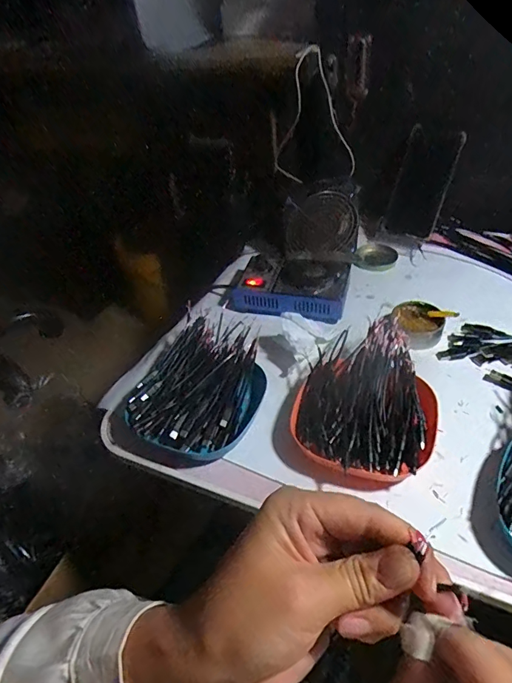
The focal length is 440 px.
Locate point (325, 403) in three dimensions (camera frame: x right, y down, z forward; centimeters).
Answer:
(7.2, 6.4, 45.7)

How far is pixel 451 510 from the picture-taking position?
39.7 cm

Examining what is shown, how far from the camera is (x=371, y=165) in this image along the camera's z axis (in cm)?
74.6

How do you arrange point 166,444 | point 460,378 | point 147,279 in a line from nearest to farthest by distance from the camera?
point 166,444 → point 460,378 → point 147,279

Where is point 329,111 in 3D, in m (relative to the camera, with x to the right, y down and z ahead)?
(0.120, -0.378, 0.729)

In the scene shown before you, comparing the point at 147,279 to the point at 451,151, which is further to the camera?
the point at 147,279

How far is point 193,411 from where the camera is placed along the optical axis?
46.8 cm

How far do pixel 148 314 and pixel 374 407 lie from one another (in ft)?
2.461

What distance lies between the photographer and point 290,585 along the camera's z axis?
0.638ft

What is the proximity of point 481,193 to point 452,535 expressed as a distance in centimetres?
55.1

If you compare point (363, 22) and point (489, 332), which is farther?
point (363, 22)

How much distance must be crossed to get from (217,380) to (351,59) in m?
0.540

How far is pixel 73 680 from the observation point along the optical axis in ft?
0.753

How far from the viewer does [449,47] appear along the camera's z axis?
2.009 feet

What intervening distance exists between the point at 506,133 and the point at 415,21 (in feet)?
0.675

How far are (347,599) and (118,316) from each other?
91.4 centimetres

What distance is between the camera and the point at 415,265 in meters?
0.676

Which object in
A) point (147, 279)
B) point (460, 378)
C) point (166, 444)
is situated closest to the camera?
point (166, 444)

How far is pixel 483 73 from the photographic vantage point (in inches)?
24.15

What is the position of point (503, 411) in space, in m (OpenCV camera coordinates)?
(0.262, 0.074, 0.470)

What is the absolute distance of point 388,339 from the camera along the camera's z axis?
48.8cm

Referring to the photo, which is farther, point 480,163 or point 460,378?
point 480,163

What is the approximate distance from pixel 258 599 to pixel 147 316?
3.088 ft
